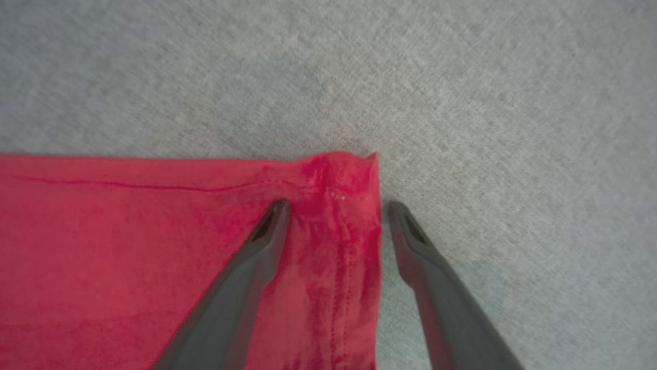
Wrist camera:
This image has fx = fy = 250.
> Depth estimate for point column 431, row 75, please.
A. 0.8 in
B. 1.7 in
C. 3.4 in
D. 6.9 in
C
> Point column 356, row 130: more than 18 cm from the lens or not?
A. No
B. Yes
A
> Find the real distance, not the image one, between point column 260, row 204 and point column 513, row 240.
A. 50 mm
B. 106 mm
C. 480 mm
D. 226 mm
B
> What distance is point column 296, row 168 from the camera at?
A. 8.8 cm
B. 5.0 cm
A
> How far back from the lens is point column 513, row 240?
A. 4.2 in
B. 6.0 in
A
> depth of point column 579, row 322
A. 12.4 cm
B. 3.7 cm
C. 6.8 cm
A
